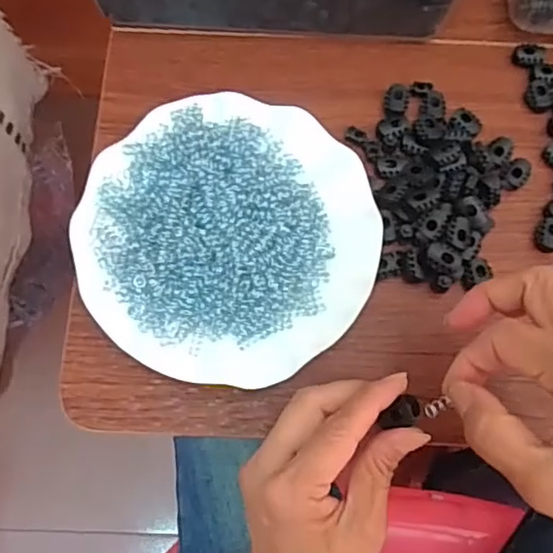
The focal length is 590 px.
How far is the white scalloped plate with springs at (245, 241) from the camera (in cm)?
37.2
